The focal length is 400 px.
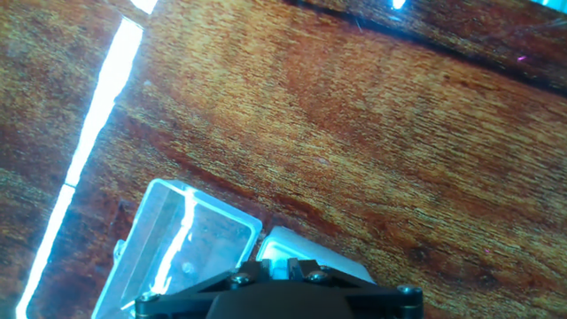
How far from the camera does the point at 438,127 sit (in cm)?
32.2

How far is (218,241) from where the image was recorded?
33.0 cm

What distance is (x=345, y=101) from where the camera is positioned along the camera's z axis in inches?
12.80

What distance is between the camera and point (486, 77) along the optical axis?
1.049 ft

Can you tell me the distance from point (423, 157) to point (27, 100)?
1.085 feet

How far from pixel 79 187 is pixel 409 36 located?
298mm

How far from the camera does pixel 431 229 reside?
0.324m

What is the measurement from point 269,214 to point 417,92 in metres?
0.155

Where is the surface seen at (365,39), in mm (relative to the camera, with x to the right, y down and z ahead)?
(64, -94, 323)

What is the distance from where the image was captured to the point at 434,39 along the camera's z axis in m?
0.321

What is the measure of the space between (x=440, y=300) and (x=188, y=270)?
20.7cm

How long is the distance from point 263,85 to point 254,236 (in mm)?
123

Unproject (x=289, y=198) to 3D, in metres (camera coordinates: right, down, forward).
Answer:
(0.002, 0.036, 0.329)

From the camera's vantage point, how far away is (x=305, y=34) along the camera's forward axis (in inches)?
12.80

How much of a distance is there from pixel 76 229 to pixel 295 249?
0.190 m

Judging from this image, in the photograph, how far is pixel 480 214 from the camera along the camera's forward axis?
32.2cm

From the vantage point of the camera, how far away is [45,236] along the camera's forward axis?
33.7 cm

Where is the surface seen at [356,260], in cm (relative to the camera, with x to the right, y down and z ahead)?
(5.7, 8.6, 32.8)
